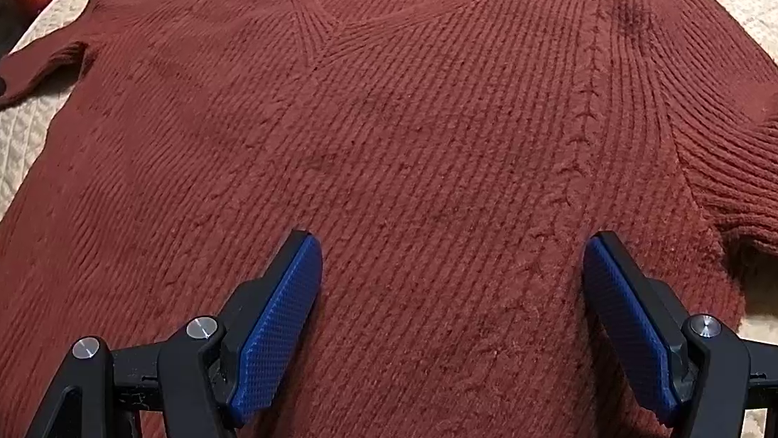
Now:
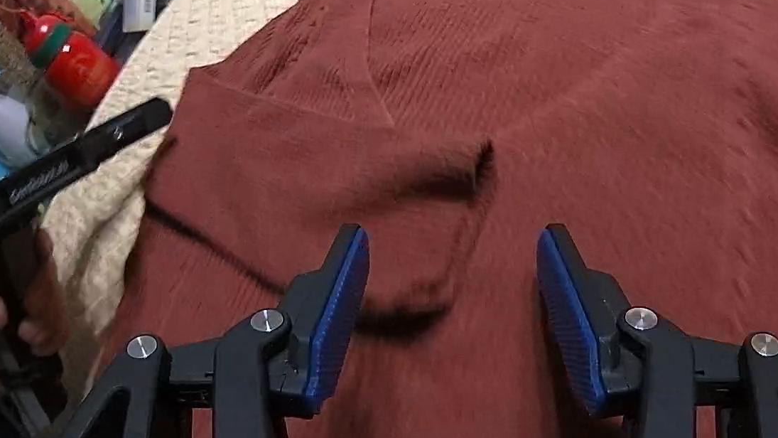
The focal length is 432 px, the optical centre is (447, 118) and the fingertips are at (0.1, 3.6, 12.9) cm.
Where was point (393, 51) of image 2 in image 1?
out of view
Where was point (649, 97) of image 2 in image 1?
out of view
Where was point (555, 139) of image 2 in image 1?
[449, 14]
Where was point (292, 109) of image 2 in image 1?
out of view
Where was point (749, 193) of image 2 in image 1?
[602, 55]
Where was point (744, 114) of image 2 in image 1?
[603, 10]
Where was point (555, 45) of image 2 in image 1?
out of view
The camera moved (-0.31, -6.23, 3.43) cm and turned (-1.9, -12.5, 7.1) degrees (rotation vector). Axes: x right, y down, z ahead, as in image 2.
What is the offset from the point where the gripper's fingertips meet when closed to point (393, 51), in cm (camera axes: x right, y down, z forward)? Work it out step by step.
Match in image 1: out of view, so can't triangulate
Depth by eye ≈ 20.9 cm
Right of the camera = (x - centre x) × depth / focal length = (393 - 447) × 20.9 / 432 = -2.6 cm
Down from the camera = (y - centre y) × depth / focal length = (51 - 118) × 20.9 / 432 = -3.2 cm
From the fingertips = (right, down, depth) - fingertips = (-2.6, -3.2, 20.9) - (0.1, 3.6, 12.9) = (-2.7, -6.8, 8.0) cm
Between the fingers? no
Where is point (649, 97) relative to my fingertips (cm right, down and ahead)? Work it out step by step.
Match in image 1: out of view, so can't triangulate
Depth by eye ≈ 14.3 cm
Right of the camera ≈ 7.3 cm
Down from the camera ≈ -0.7 cm
From the fingertips = (right, down, depth) - fingertips = (7.3, -0.7, 14.3) - (0.1, 3.6, 12.9) = (7.2, -4.3, 1.4) cm
Between the fingers? no
